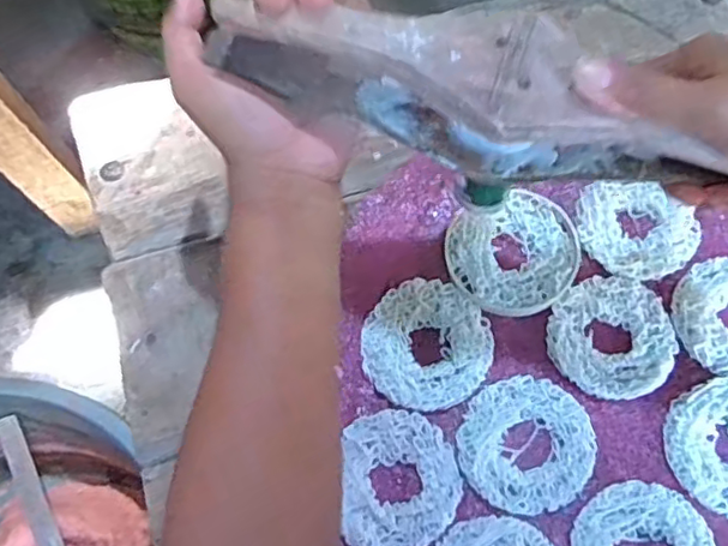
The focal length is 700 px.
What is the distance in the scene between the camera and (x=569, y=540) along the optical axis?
1.247ft

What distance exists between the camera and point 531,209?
0.465 m

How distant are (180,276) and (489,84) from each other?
0.268m

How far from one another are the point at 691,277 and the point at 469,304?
0.147 metres

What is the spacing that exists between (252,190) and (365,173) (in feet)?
0.557

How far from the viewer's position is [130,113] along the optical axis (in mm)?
542

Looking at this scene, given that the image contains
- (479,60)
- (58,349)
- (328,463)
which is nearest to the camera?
(479,60)

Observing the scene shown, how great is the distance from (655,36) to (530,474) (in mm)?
350

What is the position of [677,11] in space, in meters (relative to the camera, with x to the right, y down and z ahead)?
(0.247, -0.206, 0.534)

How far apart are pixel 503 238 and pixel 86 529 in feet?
1.629

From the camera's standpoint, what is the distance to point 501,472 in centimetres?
39.7

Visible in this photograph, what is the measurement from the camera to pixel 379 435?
1.362ft

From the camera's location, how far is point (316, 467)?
13.05 inches

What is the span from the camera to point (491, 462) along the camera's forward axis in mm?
399

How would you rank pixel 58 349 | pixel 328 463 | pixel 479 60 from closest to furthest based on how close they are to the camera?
1. pixel 479 60
2. pixel 328 463
3. pixel 58 349

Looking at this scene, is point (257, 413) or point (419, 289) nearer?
point (257, 413)

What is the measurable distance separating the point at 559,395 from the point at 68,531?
0.493 meters

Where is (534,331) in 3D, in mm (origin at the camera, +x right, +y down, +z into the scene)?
(110, 38, 436)

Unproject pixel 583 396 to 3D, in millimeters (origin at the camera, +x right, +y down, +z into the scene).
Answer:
(137, 77, 420)

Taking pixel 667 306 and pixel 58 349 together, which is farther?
pixel 58 349

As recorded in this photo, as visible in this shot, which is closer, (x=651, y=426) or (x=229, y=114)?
(x=229, y=114)

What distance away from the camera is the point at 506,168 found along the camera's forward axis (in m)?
0.335

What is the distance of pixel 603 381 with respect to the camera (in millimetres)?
416
